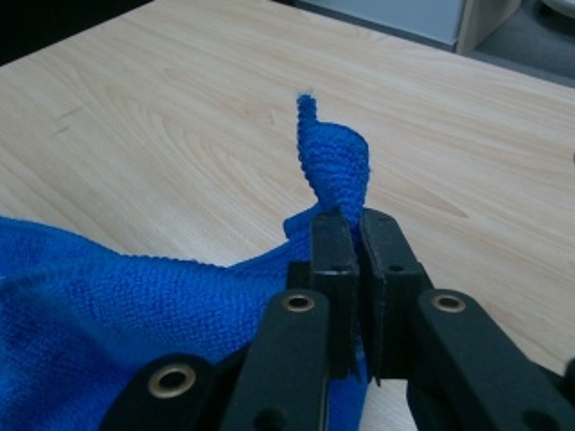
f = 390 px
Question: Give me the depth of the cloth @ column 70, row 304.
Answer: 13.1 cm

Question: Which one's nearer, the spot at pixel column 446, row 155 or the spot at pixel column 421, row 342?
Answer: The spot at pixel column 421, row 342

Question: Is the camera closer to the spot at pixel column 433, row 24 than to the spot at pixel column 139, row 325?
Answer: No

